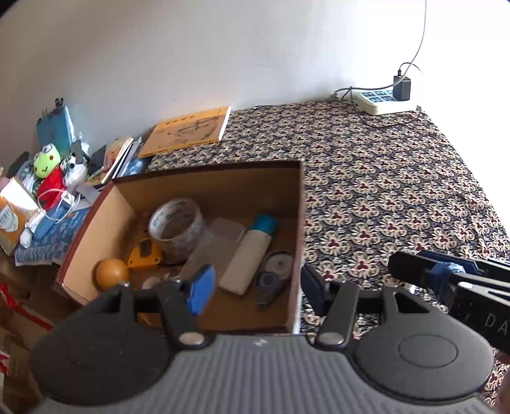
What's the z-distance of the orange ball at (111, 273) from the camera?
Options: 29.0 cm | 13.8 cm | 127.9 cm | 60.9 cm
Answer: 29.0 cm
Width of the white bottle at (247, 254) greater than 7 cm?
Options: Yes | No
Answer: No
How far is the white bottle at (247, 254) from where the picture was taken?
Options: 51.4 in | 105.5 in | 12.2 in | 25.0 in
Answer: 12.2 in
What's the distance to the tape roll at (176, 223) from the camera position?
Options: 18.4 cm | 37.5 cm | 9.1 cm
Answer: 37.5 cm
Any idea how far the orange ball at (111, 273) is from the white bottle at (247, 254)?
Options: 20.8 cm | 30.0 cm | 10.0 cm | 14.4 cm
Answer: 20.8 cm
